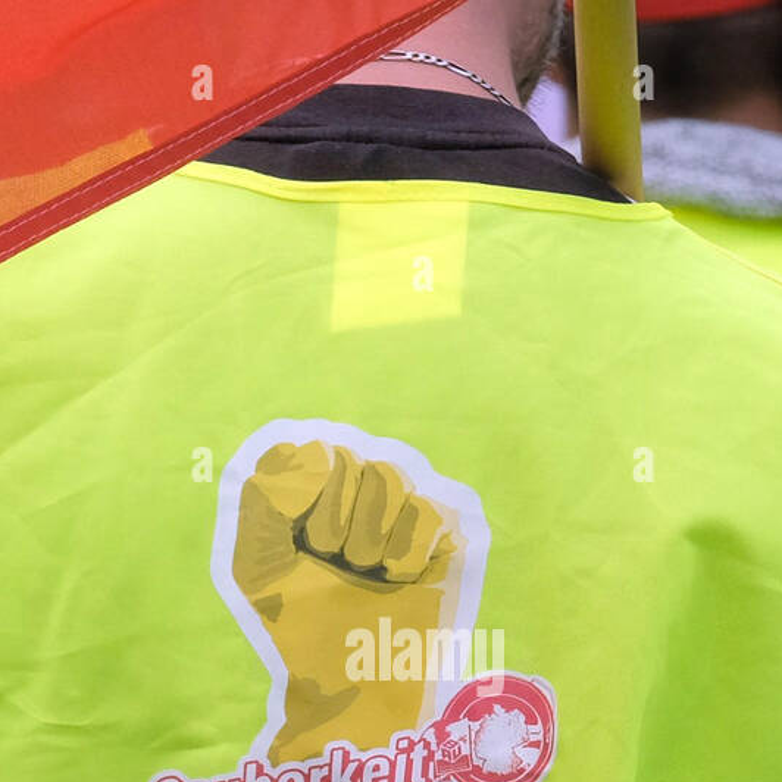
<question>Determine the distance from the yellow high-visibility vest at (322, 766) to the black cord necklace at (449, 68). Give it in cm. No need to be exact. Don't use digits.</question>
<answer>Thirty centimetres</answer>
